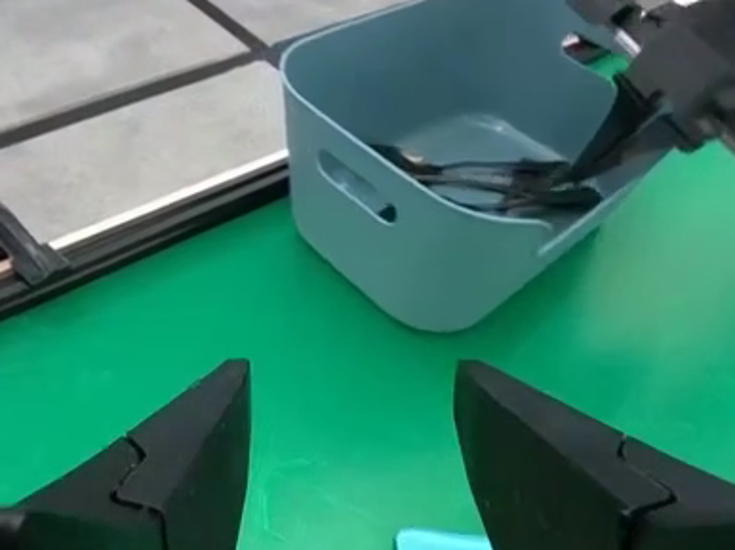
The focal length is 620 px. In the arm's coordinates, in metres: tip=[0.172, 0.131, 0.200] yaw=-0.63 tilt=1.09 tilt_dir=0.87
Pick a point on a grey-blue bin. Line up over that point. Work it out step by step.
Grey-blue bin: pixel (446, 244)
Spot straight below the gripper: below the picture
Offset right in the picture ≈ 0.079 m
Offset up in the picture ≈ 0.163 m
Picture right, in the arm's axes = (cos(yaw), sin(yaw)) = (cos(-0.63), sin(-0.63)) = (0.808, -0.589)
Picture up, in the arm's axes = (-sin(yaw), cos(yaw)) = (0.589, 0.808)
Move = offset right · picture right + offset up · picture up = 0.079 · (0.808, -0.589) + 0.163 · (0.589, 0.808) = (0.160, 0.085) m
Goal = tip + move = (0.172, 0.131) + (0.160, 0.085) = (0.332, 0.216) m
Distance to move = √(0.160² + 0.085²) = 0.181 m
Lined up to begin with (within 0.02 m)? 0.181 ≥ 0.02, so no
